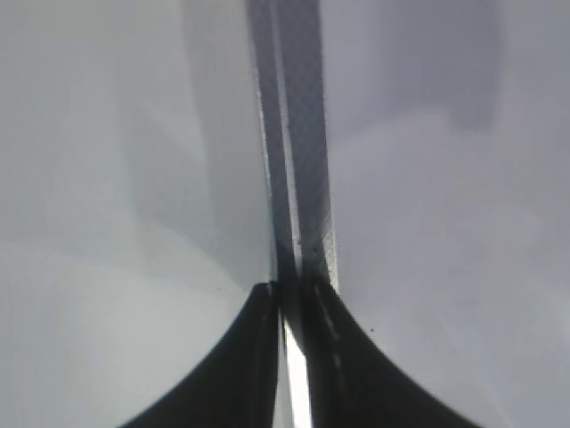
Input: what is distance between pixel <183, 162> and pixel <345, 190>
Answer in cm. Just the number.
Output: 4.5
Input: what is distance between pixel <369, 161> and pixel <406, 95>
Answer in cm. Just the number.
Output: 2.0
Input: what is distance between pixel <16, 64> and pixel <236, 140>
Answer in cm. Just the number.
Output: 5.7
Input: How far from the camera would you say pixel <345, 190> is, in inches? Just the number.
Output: 4.8
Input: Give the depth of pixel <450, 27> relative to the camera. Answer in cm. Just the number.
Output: 11.1
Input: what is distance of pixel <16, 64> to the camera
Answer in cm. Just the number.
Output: 10.9
